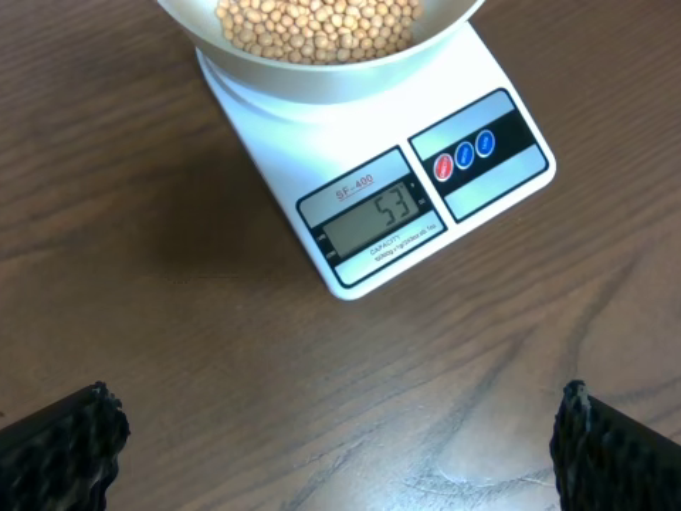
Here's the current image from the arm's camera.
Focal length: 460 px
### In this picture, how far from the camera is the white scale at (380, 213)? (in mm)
254 millimetres or so.

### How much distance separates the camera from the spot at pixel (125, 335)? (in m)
The depth is 0.253 metres.

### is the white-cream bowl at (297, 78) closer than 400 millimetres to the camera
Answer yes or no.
yes

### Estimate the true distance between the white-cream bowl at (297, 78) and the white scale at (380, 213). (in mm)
About 91 millimetres.

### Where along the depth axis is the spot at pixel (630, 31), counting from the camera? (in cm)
Around 30.3 centimetres.

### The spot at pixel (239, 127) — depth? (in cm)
Somewhere near 25.5 centimetres.

